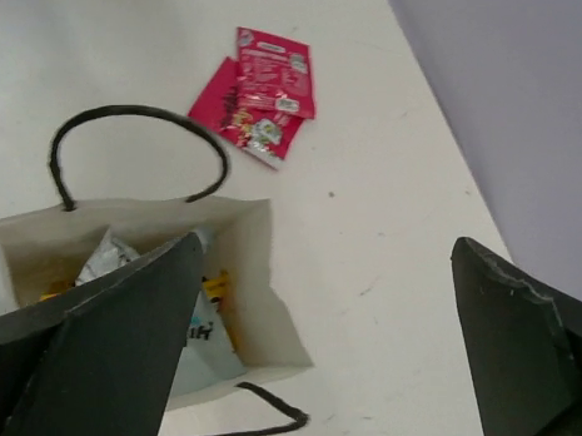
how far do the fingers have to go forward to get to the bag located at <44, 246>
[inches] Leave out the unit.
2.3
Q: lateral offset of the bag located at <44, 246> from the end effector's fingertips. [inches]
6.1 to the left
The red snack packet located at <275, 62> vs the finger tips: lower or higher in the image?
higher
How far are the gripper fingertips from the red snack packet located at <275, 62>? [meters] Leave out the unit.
0.441
